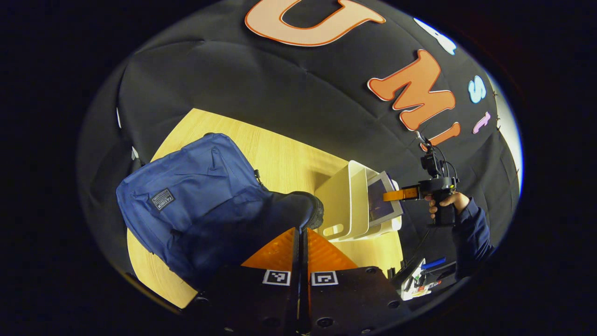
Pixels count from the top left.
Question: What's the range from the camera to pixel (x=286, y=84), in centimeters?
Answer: 37.3 centimeters.

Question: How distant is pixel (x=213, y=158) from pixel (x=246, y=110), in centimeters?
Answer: They're about 28.4 centimeters apart.

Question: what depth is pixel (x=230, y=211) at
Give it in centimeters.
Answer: 25.9 centimeters, roughly.

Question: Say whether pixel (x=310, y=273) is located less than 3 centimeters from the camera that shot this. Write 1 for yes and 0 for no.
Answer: 0

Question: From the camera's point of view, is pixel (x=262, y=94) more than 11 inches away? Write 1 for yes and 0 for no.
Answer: 1

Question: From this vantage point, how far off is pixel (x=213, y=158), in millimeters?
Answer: Its depth is about 283 millimeters.

